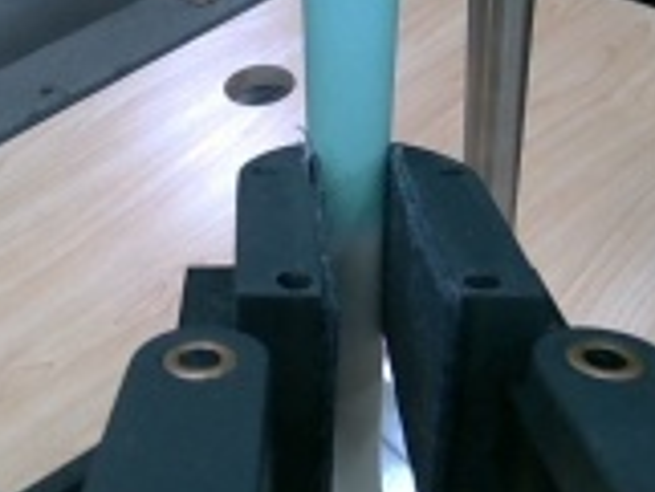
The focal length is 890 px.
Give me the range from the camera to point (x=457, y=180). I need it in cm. Somewhere near 9.8 cm.
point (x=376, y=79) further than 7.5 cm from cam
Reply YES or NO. YES
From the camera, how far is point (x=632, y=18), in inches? 25.2 in from the camera.
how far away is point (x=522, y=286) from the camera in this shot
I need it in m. It's about 0.079 m away.
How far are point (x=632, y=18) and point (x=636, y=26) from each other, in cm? Estimated: 0.9 cm.
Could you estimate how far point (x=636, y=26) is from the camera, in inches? 24.9 in or so.
